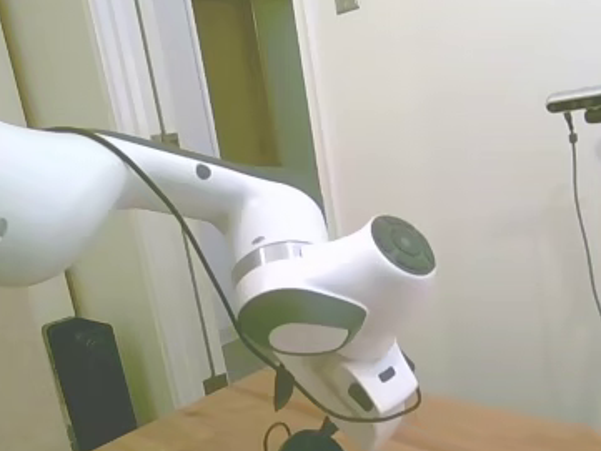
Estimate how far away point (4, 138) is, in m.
0.409
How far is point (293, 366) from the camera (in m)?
0.733
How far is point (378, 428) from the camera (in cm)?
66.1
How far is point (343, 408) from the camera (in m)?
0.698
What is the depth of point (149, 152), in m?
0.525
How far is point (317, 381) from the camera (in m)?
0.713
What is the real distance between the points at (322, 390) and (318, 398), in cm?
1.5
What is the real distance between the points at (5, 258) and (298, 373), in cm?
37.0
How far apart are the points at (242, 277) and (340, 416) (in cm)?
22.9
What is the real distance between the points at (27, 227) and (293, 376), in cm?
39.4
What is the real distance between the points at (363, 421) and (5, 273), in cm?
37.6
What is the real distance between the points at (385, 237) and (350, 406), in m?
0.221
